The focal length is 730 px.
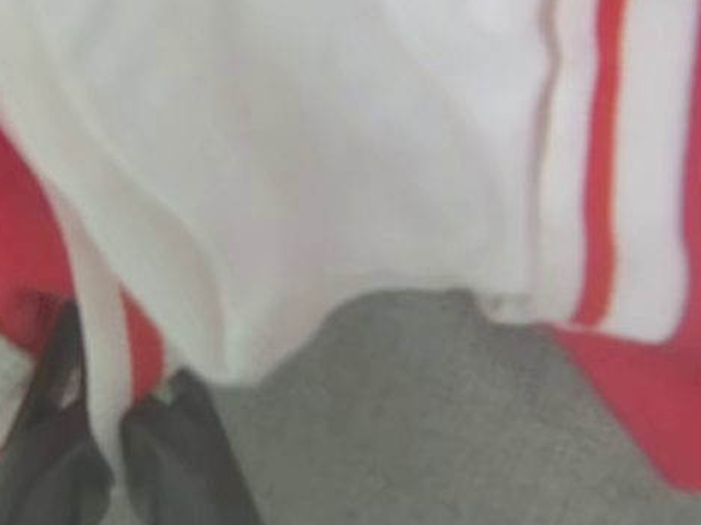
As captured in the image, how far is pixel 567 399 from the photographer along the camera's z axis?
0.517ft

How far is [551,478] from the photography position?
0.157 metres

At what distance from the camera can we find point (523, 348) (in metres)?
0.157

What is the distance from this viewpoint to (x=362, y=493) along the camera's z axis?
154mm

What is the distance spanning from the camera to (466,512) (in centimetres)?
15.6

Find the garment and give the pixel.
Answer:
(334, 42)
